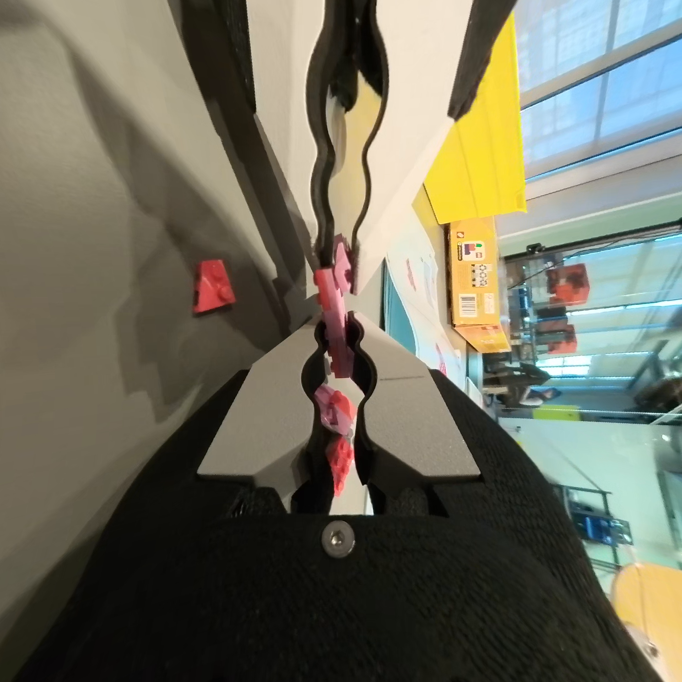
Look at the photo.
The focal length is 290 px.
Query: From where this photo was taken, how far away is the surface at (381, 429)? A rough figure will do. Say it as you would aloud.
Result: seven centimetres
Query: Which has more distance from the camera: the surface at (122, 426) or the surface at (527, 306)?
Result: the surface at (527, 306)
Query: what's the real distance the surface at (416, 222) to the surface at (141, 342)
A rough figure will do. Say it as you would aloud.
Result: thirty centimetres
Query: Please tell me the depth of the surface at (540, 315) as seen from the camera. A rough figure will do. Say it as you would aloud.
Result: three hundred ninety-two centimetres
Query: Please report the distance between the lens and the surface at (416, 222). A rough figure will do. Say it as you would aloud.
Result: thirty-one centimetres
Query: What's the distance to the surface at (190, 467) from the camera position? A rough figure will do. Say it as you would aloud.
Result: seven centimetres
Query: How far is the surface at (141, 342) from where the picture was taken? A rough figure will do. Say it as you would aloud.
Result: eight centimetres
